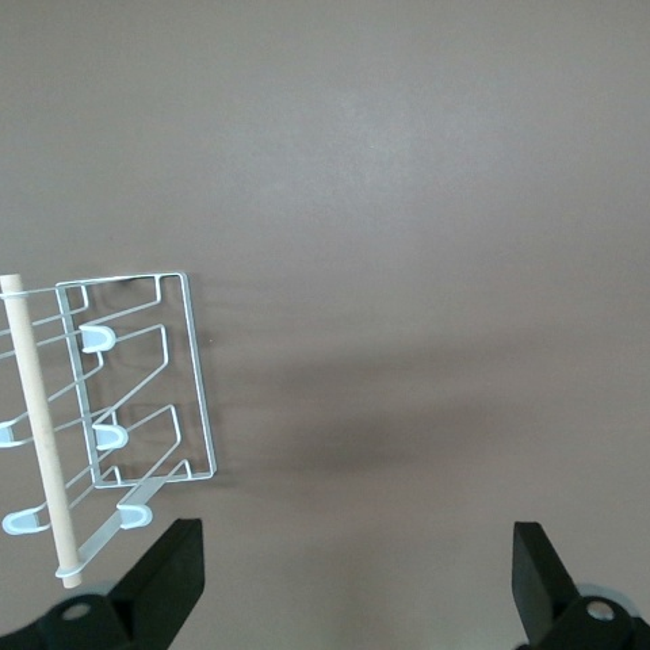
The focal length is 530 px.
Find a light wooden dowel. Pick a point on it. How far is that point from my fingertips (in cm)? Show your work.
Where the fingertips would meet: pixel (361, 529), depth: about 16.4 cm
Light wooden dowel: pixel (12, 283), depth: about 37.3 cm
Forward = object depth - fingertip depth = 37.3 - 16.4 = 20.9 cm
Right of the fingertips: about -26.3 cm
Down from the fingertips: about -9.6 cm
Distance = sqrt(forward^2 + right^2 + down^2) = sqrt(20.9^2 + (-26.3)^2 + (-9.6)^2) = 34.9 cm
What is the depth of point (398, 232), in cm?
53.8
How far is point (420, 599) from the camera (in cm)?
62.1
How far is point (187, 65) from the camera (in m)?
0.50
